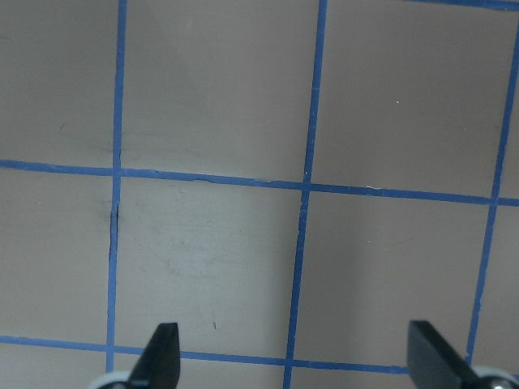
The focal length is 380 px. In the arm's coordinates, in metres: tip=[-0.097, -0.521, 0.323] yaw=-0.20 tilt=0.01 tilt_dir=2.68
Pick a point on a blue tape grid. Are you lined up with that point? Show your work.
Blue tape grid: pixel (114, 172)
Where the gripper would land: (273, 214)
Error right in the image ≈ -0.201 m
Error up in the image ≈ 0.056 m
Image right, in the arm's axes = (cos(yaw), sin(yaw)) = (cos(-0.20), sin(-0.20)) = (0.980, -0.199)
Image up, in the arm's axes = (-sin(yaw), cos(yaw)) = (0.199, 0.980)
Move = error right × image right + error up × image up = -0.201 × (0.980, -0.199) + 0.056 × (0.199, 0.980) = (-0.186, 0.095) m
New position = tip + move = (-0.097, -0.521) + (-0.186, 0.095) = (-0.283, -0.426) m
Length of the move = √((-0.186)² + 0.095²) = 0.209 m
Lined up (within 0.02 m)? 0.209 ≥ 0.02, so no
